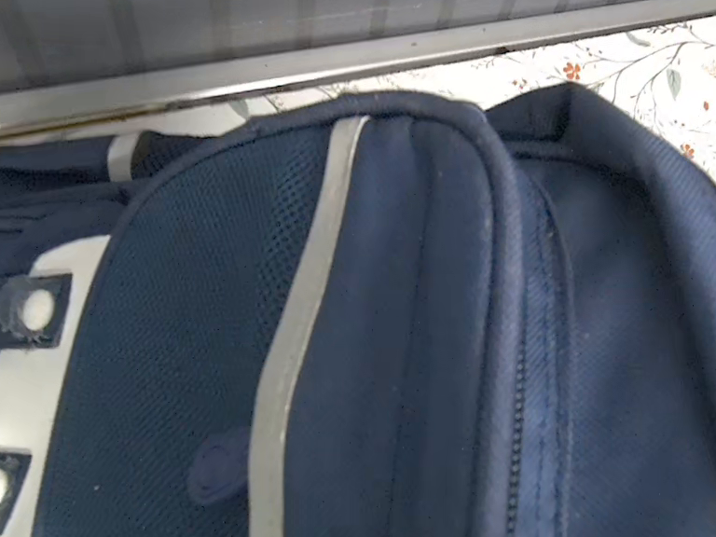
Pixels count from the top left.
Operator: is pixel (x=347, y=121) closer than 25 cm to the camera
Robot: yes
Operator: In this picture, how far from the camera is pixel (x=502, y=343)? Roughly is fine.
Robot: 9 cm
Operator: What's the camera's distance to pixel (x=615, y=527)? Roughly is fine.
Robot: 9 cm
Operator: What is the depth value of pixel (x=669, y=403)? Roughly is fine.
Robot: 10 cm
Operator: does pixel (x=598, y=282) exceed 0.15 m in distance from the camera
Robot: no
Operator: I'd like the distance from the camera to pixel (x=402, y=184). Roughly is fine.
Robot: 12 cm
